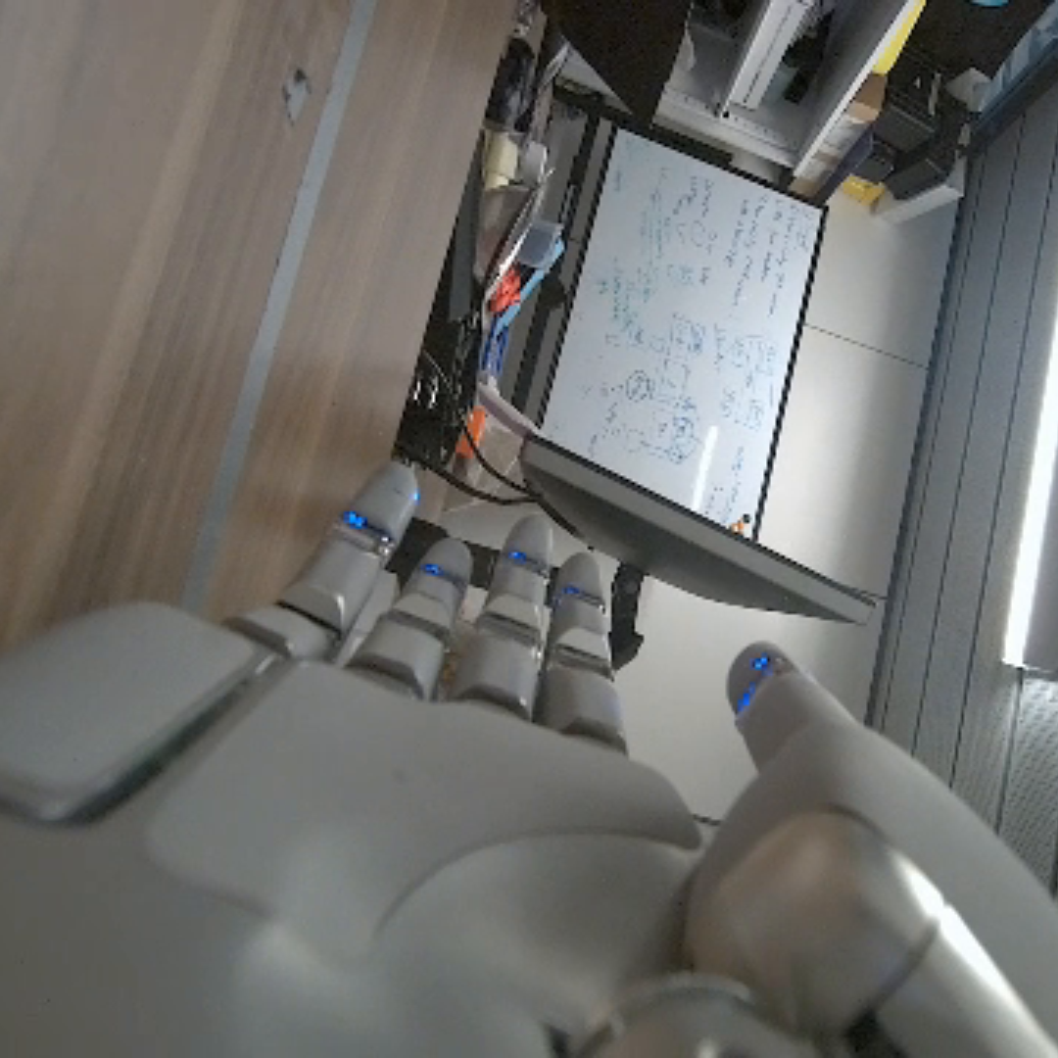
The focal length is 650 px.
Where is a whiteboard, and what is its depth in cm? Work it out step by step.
Position in the image: (668, 392)
Endpoints: (574, 302), (791, 357)
Size in pixels = sqrt((791 - 574)**2 + (357 - 302)**2) = 224 px
Actual size ~ 72.8 cm
Depth = focal length * actual size / size in pixels = 650 * 72.8 / 224 = 211.2 cm
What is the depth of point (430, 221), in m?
0.45
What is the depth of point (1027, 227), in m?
2.15
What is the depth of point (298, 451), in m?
0.31
